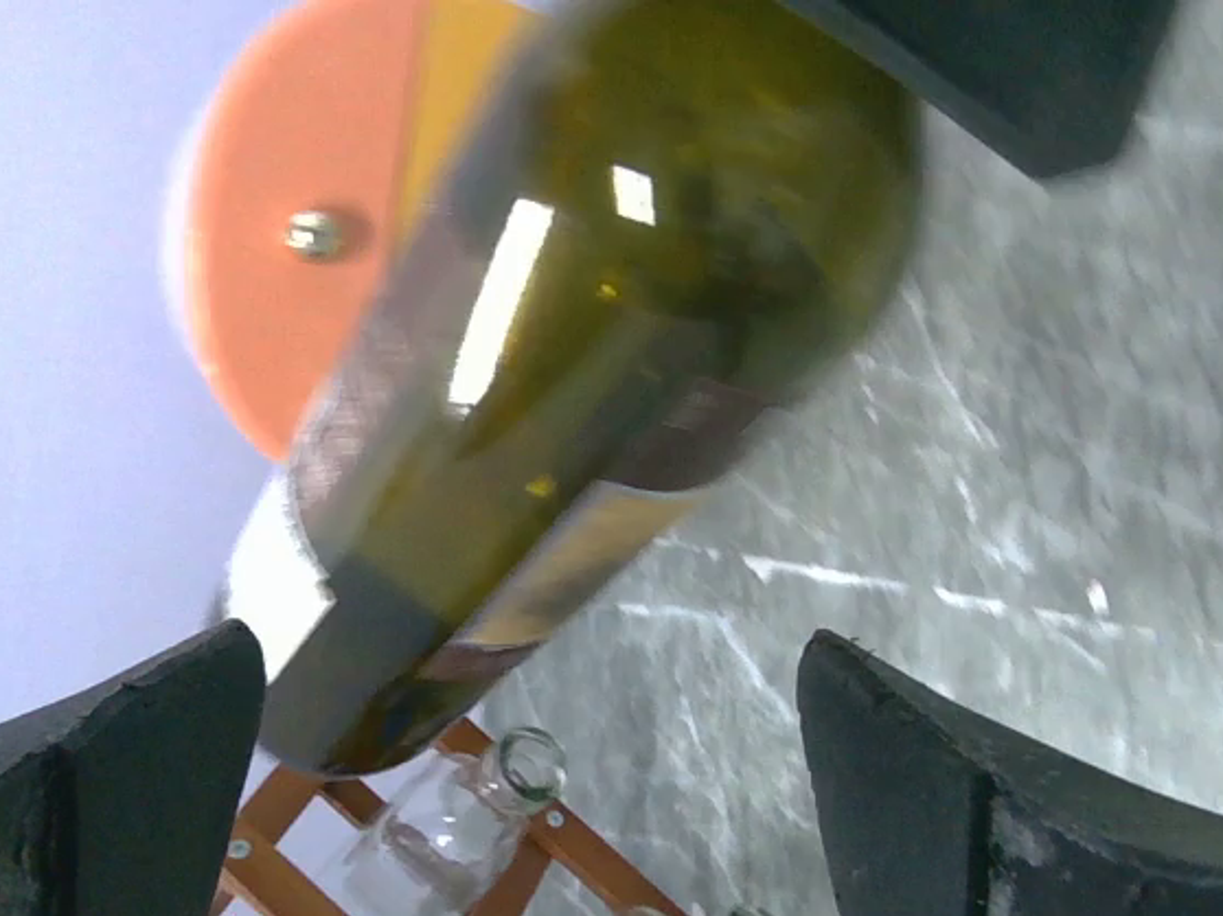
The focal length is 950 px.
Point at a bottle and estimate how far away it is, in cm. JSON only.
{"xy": [649, 264], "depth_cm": 12.9}
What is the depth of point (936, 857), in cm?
9.6
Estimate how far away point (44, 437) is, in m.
0.560
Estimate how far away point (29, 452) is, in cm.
55.7
